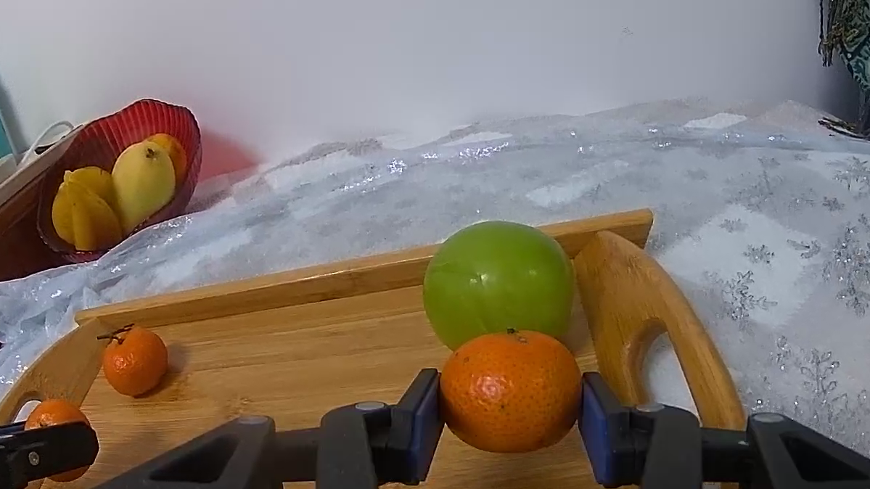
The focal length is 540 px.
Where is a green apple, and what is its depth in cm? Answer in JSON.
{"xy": [499, 274], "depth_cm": 19.6}
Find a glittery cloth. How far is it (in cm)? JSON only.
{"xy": [858, 303], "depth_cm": 22.7}
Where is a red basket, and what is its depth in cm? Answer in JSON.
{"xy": [100, 143], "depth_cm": 50.9}
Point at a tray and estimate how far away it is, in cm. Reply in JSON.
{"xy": [293, 346], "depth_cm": 25.7}
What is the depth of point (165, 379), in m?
0.248
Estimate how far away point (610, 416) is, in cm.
10.4
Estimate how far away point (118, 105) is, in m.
0.569
